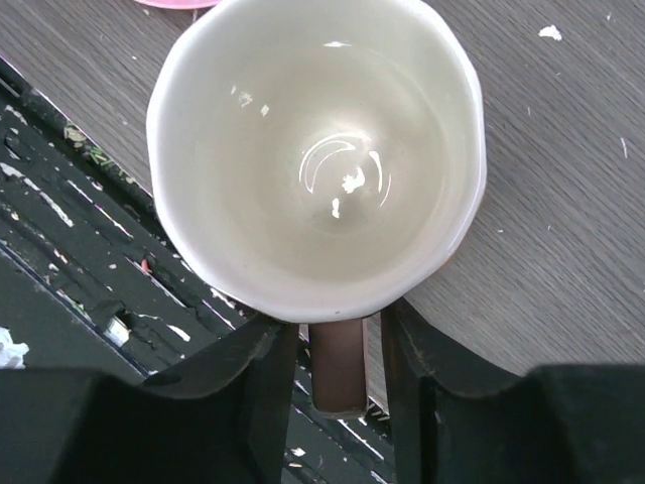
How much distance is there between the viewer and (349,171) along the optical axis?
0.447 ft

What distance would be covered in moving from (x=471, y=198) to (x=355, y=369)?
0.059 metres

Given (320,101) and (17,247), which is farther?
(17,247)

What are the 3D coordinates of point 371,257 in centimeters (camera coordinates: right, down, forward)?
(1.4, 0.4, 12.3)

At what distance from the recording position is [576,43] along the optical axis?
20.0 cm

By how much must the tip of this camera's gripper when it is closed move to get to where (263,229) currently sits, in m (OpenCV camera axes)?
(-0.022, -0.023, -0.024)

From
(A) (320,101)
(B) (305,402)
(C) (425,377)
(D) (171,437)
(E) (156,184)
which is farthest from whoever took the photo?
(B) (305,402)

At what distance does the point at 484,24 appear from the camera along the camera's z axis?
204 millimetres

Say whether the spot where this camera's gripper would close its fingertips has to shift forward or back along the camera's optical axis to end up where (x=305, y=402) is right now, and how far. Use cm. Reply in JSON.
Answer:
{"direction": "forward", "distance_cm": 7.6}

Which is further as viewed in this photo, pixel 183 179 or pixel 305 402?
pixel 305 402

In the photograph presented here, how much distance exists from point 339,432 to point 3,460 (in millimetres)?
213

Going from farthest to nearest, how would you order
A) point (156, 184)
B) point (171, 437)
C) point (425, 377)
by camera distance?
point (156, 184) > point (425, 377) > point (171, 437)

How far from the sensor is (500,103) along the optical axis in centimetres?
20.6

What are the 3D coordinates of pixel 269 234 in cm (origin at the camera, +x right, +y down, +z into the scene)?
(-1.5, -0.2, 12.5)

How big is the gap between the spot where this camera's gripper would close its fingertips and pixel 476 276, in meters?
0.095

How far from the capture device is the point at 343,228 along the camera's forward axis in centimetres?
13.7

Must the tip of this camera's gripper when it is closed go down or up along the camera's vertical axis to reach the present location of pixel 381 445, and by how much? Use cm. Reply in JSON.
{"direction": "down", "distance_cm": 8.6}

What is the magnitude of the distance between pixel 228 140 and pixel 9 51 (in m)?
0.191

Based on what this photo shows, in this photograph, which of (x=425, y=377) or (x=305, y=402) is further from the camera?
(x=305, y=402)

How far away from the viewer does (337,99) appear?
0.415 feet

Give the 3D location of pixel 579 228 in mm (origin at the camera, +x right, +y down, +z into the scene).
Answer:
(126, -7, 205)

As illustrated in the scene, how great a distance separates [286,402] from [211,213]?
0.057 m

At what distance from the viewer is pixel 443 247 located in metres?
0.098

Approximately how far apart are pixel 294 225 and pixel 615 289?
17.1cm

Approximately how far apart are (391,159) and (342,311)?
0.053m

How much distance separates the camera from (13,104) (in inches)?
9.25

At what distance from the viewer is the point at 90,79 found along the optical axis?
229 millimetres
